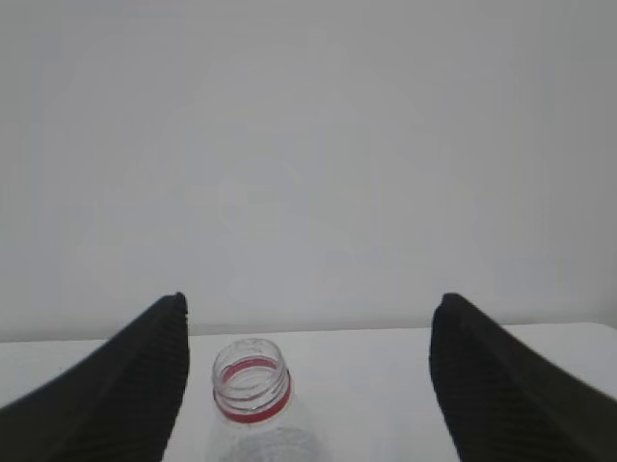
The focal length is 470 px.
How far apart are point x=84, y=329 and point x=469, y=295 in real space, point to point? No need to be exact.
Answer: 44 cm
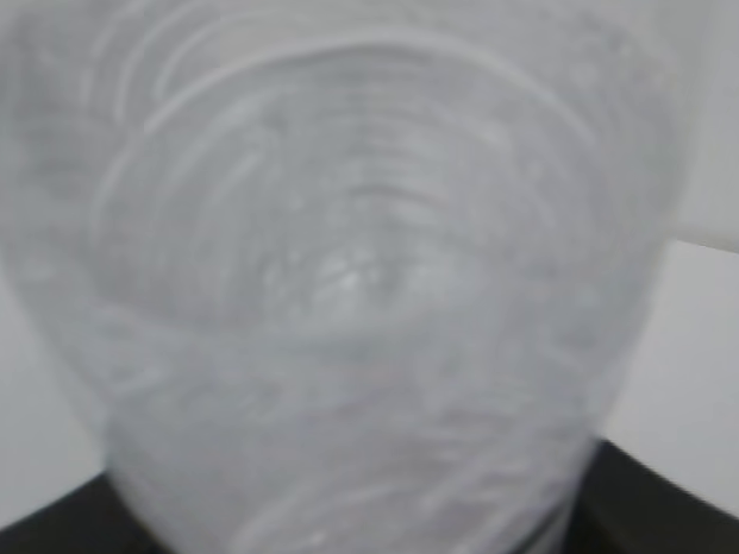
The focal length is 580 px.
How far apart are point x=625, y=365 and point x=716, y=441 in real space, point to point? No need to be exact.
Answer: 5 cm
